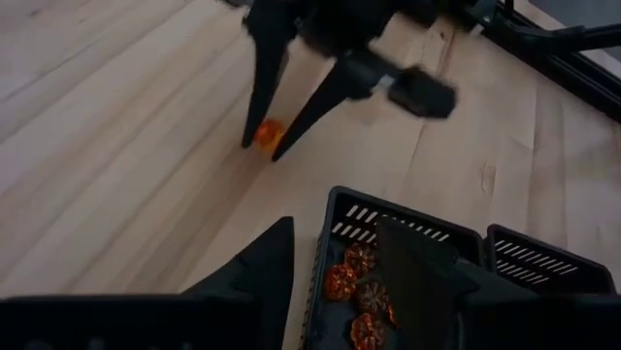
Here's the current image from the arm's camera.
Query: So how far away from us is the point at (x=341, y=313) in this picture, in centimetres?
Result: Estimated at 21.5 cm.
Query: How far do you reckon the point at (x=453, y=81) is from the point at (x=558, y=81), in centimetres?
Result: Roughly 20.2 cm in a straight line.
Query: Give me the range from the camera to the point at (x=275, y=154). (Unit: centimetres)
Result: The point at (x=275, y=154) sits about 22.8 cm away.
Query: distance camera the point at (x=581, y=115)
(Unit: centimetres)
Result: 43.8 cm or so.
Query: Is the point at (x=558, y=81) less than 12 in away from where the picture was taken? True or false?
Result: false
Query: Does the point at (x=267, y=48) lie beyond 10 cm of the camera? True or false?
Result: true
